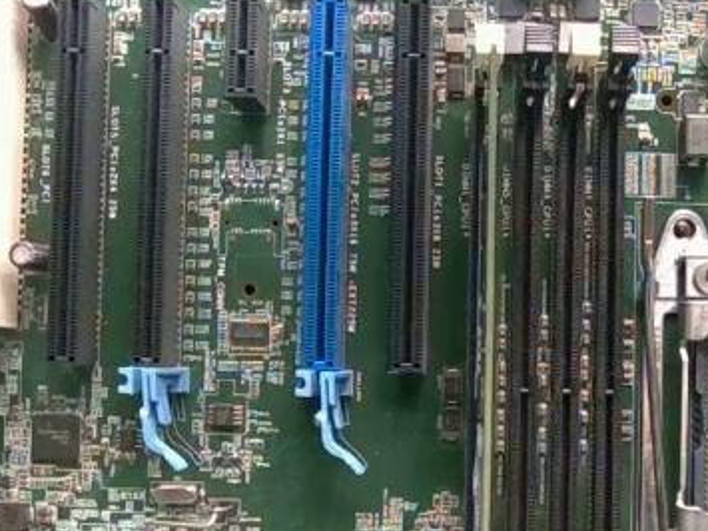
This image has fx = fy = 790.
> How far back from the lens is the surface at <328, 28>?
~20.1 cm
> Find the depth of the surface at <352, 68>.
~20.5 cm
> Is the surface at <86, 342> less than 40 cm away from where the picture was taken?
yes
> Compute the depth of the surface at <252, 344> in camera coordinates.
~20.0 cm
